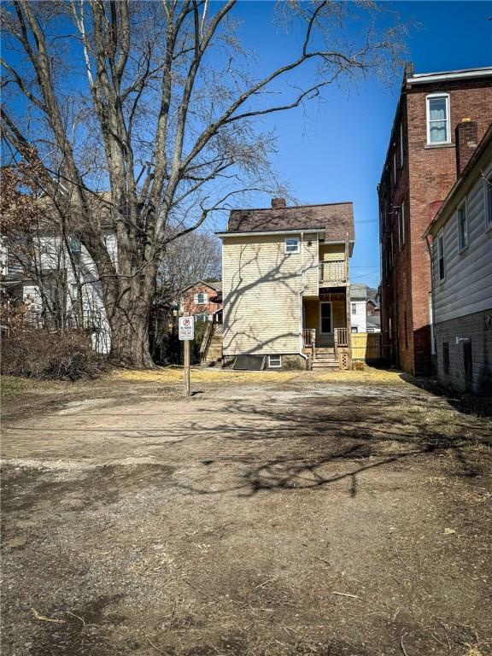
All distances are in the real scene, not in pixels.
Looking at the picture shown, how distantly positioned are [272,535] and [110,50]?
21.0 meters

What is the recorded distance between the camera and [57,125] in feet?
60.4

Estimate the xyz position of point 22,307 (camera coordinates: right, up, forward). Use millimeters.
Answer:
(-7051, 661, 15492)

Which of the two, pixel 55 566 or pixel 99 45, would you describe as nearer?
pixel 55 566

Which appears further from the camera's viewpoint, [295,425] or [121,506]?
[295,425]

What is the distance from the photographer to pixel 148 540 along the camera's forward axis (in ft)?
10.3

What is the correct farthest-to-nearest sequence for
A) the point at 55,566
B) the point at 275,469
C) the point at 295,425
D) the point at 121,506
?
the point at 295,425
the point at 275,469
the point at 121,506
the point at 55,566

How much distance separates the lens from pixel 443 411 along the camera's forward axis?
8.19 m

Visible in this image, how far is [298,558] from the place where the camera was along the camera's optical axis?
286cm

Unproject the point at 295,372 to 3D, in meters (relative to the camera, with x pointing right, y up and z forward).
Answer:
(2.20, -1.98, 21.62)

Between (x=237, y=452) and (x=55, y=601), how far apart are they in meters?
3.18

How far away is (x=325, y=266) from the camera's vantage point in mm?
25734

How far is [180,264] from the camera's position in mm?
43500

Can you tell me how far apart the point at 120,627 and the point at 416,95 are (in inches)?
753

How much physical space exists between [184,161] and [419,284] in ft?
34.5

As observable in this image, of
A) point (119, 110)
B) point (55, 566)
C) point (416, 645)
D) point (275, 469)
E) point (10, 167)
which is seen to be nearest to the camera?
point (416, 645)

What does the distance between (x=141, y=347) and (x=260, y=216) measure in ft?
36.0

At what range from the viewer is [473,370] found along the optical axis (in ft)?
33.3

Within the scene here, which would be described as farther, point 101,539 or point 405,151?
point 405,151

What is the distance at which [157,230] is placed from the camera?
19719 millimetres

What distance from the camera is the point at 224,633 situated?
2.14 metres

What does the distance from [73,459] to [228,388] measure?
28.1ft

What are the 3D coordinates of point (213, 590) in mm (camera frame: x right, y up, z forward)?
(-163, -1340, 2504)
